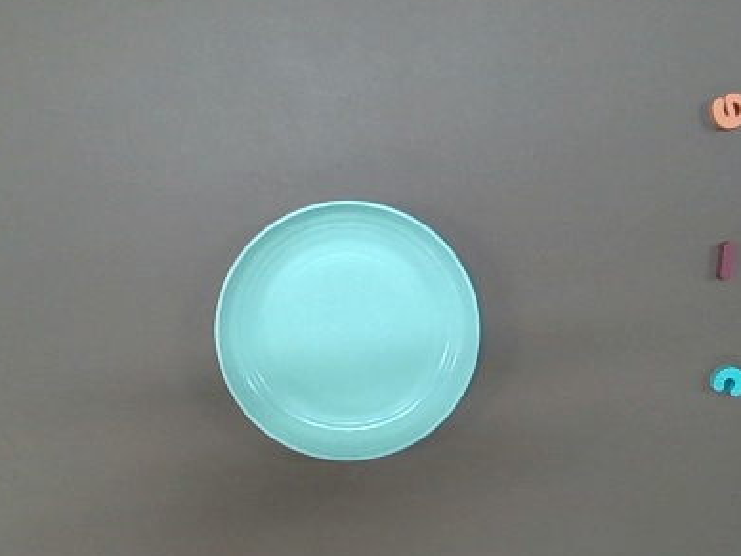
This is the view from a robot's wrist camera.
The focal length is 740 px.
Input: how wide would u say the green plate at (346, 331) is
No need to be exact.
Output: approximately 20 cm
